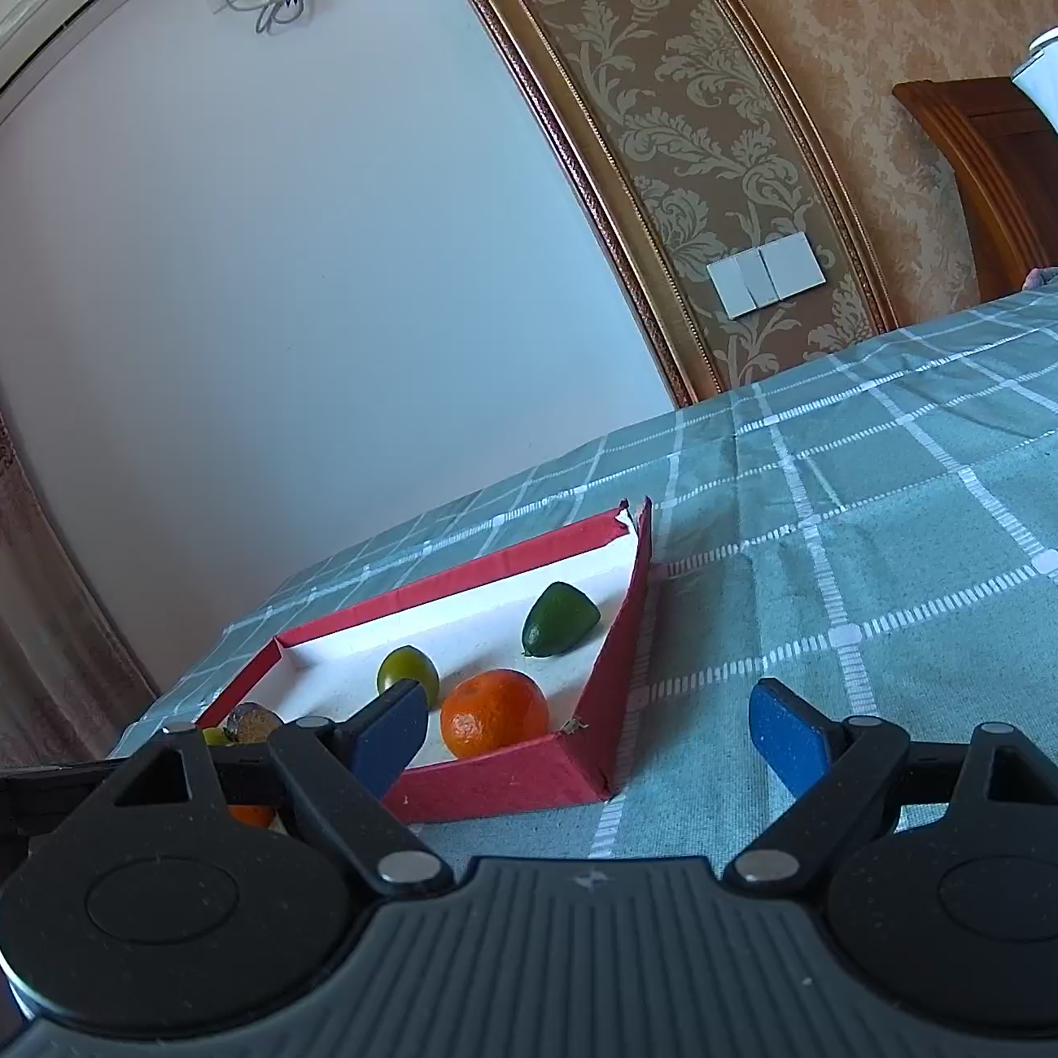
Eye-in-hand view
is the green avocado-like fruit near (x=561, y=615) too wide for a gripper opening of 5.1 cm? Answer in JSON.

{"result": false}

Relative to where the green avocado-like fruit near (x=561, y=615) is, is the red box near (x=566, y=766) closer to the lens or farther from it? Answer in JSON.

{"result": "closer"}

where is the red box near (x=566, y=766) relative to the orange near (x=494, y=710) in camera left/right, up/down, forward/back terms? Report lengths in cm. Count right and up and forward as positive. Answer in JSON.

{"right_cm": 2.9, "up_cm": -0.9, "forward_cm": -3.5}

